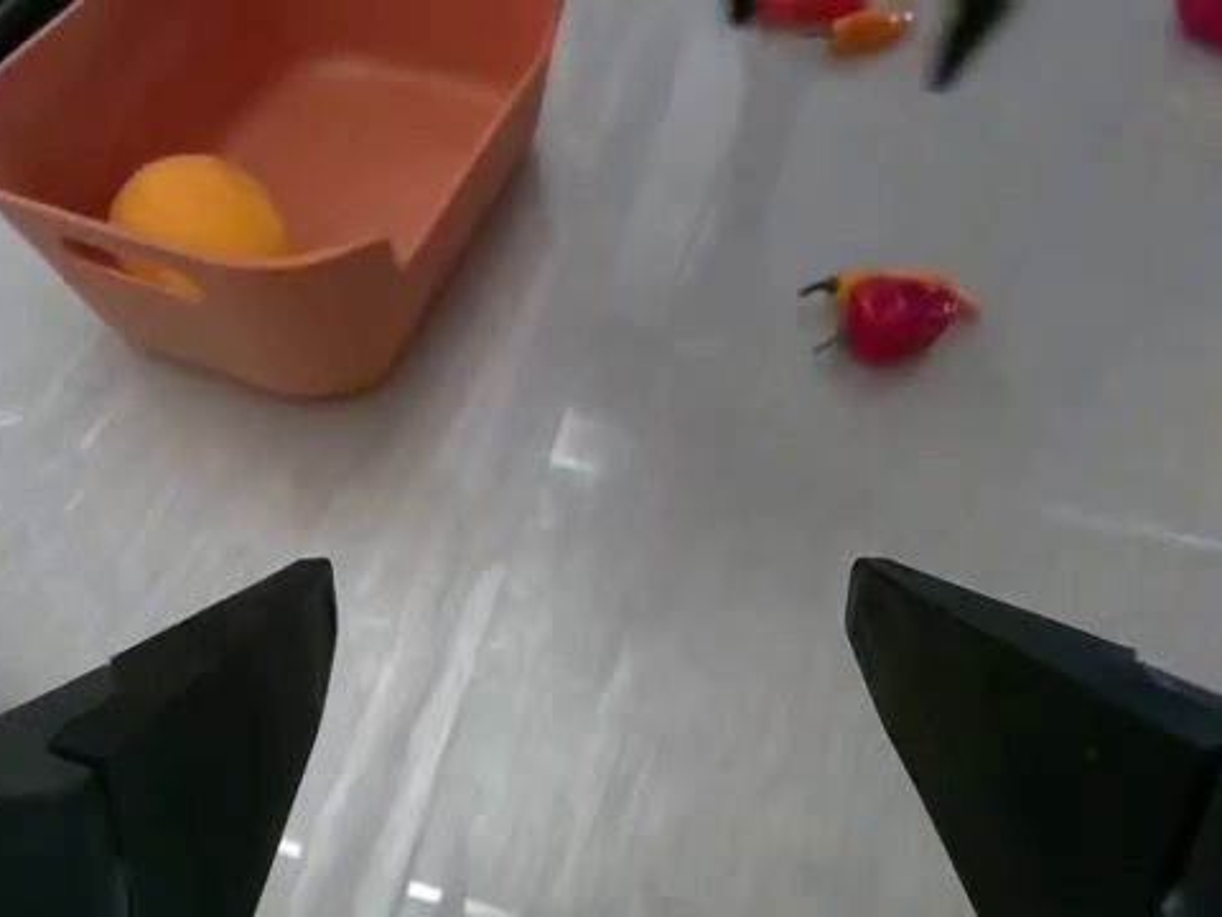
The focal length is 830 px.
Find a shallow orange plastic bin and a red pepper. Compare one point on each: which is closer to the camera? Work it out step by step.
Shallow orange plastic bin: pixel (362, 100), depth ≈ 36.6 cm
Red pepper: pixel (899, 309), depth ≈ 27.8 cm
Depths: 27.8 < 36.6
Closer: red pepper
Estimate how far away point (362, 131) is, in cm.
35.6
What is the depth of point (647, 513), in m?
0.262
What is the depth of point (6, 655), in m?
0.239
